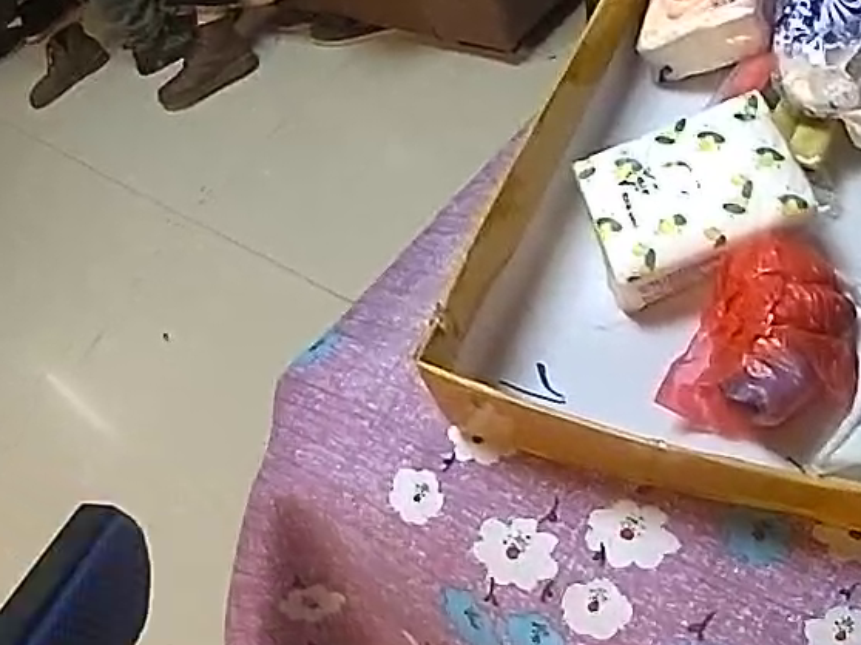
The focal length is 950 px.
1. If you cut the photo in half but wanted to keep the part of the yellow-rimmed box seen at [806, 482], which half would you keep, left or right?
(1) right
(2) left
(1) right
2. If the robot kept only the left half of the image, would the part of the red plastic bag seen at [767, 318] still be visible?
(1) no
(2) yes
(1) no
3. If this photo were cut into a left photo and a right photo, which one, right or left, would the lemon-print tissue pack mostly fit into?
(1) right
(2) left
(1) right
